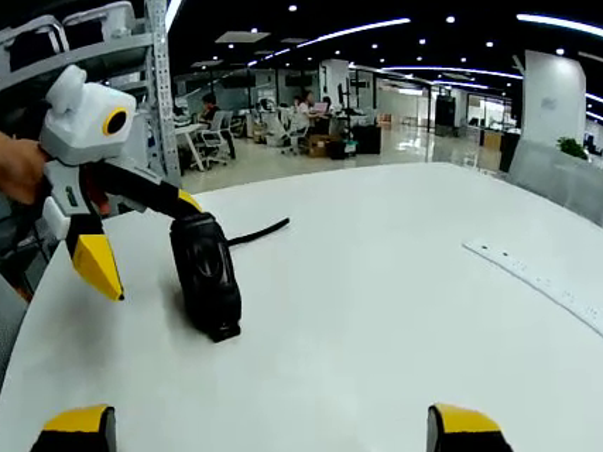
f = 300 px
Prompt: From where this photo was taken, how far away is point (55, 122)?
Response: 0.172 meters.

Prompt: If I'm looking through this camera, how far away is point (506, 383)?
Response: 0.169 meters.

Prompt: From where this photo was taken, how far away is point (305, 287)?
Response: 0.295 meters.

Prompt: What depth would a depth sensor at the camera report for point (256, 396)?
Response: 0.175 meters.

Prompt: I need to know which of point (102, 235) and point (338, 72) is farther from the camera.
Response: Point (338, 72).

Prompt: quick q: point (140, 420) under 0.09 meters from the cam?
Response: No.

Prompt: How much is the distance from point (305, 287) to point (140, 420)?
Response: 0.197 meters.

